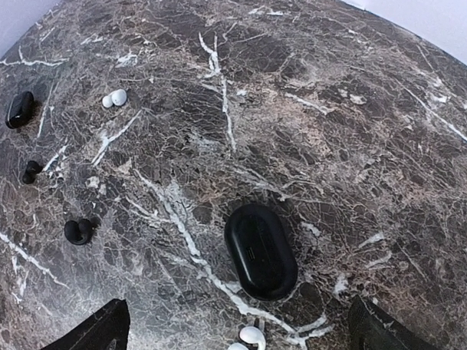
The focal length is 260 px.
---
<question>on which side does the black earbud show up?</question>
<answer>left</answer>
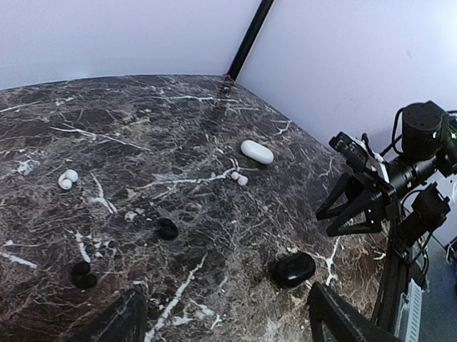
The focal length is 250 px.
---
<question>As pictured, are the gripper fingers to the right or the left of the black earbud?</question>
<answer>right</answer>
